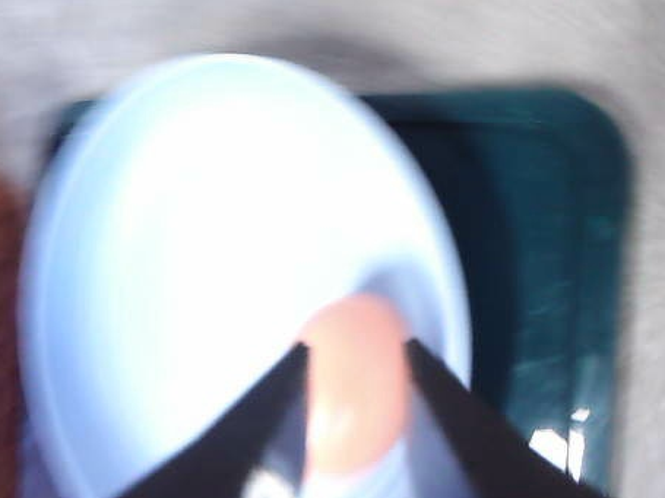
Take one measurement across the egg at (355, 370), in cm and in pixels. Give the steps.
True size ≈ 5.1 cm
Edge pixels: (353, 295), (358, 469)
Size in the image = √((358 - 353)² + (469 - 295)²) = 174 px
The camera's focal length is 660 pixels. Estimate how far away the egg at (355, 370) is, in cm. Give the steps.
Distance from the camera = focal length · true size / size in the image = 660 · 5.1 / 174 = 19.3 cm
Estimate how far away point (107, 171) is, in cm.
27.7
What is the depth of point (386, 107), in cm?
23.1
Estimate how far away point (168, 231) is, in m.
0.276
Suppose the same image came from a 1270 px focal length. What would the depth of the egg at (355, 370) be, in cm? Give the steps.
Distance from the camera = focal length · true size / size in the image = 1270 · 5.1 / 174 = 37.2 cm
